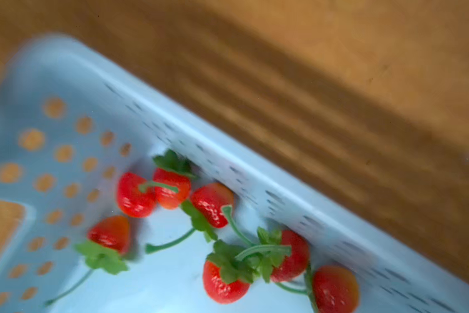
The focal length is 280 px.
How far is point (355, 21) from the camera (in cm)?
18.0
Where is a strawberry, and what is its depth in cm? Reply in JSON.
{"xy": [174, 168], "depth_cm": 15.8}
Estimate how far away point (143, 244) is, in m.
0.168
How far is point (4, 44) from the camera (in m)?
0.213
